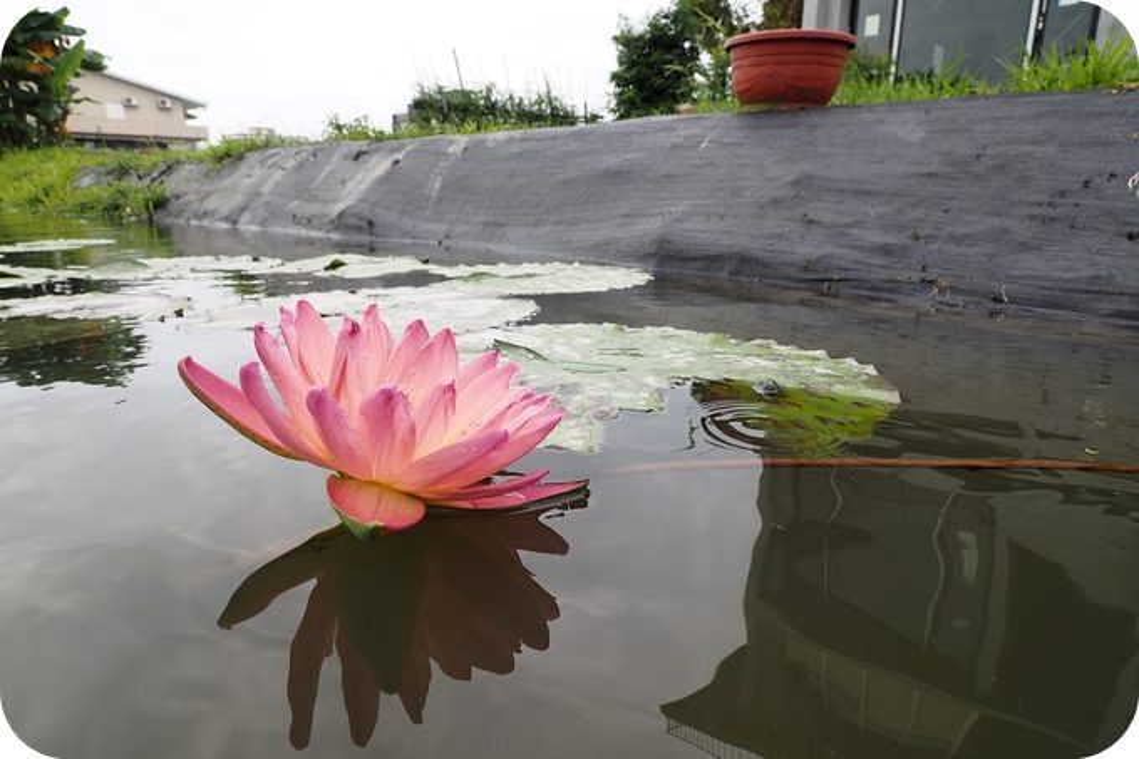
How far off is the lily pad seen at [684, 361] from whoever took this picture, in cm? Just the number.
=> 42.3
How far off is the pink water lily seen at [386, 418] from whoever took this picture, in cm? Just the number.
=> 25.3
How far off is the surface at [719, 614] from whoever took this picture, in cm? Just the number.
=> 25.6
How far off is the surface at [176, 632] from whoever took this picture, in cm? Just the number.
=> 24.8
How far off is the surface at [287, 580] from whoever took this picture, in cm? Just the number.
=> 26.5
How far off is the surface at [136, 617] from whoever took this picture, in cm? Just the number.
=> 25.3
